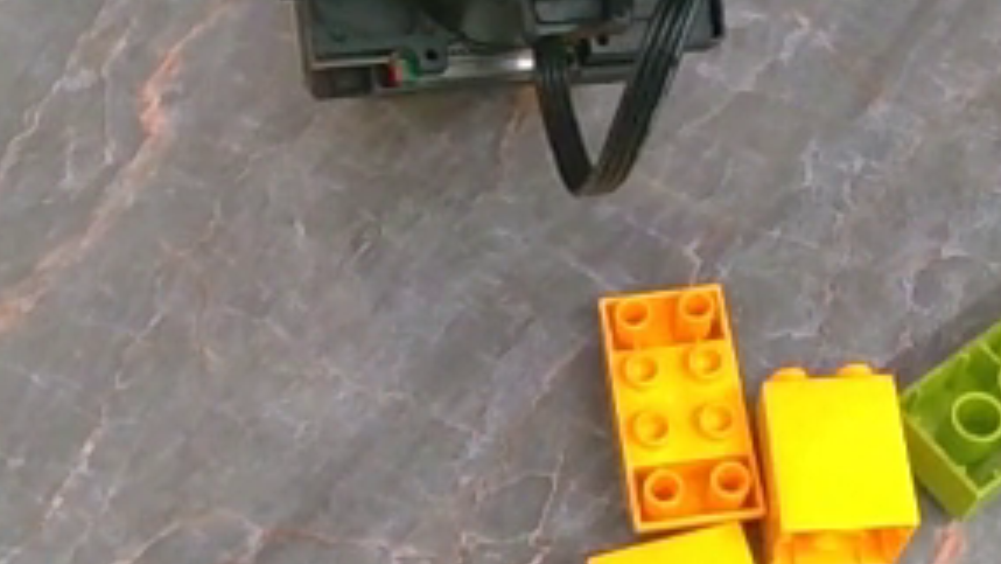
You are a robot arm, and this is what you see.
Turning the picture 90 degrees anticlockwise into portrait, which half would hold the orange lego brick near (670, 345), the bottom or top? Answer: top
Splitting the image down the middle and listing items per half, on which half's list, right or left, does the orange lego brick near (670, 345) appear? Answer: right
